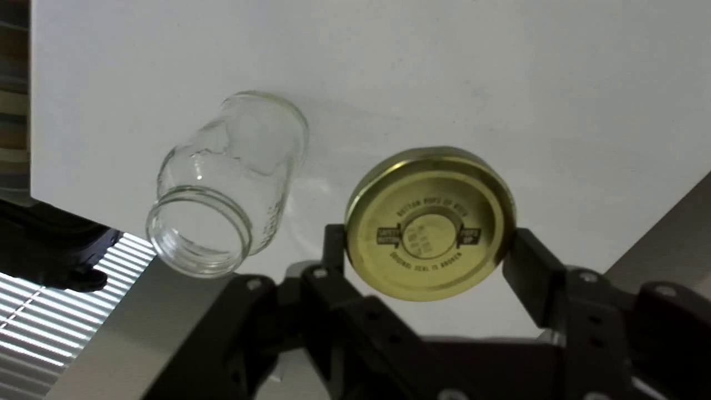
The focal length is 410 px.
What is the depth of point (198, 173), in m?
0.241
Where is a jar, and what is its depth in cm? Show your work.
Position in the image: (231, 167)
Edge pixels: (163, 161), (284, 204)
Apparent span = √((284 − 163)² + (204 − 161)²) = 128 px
Actual span ≈ 8.1 cm
Distance from the camera = focal length × actual span ÷ apparent span = 410 × 8.1 ÷ 128 = 25.9 cm
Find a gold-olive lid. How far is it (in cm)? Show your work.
Position in the image: (429, 278)
Edge pixels: (345, 229), (515, 219)
Apparent span = √((515 − 345)² + (229 − 219)²) = 170 px
Actual span ≈ 6.6 cm
Distance from the camera = focal length × actual span ÷ apparent span = 410 × 6.6 ÷ 170 = 15.9 cm
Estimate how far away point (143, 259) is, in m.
1.003
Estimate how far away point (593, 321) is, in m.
0.094
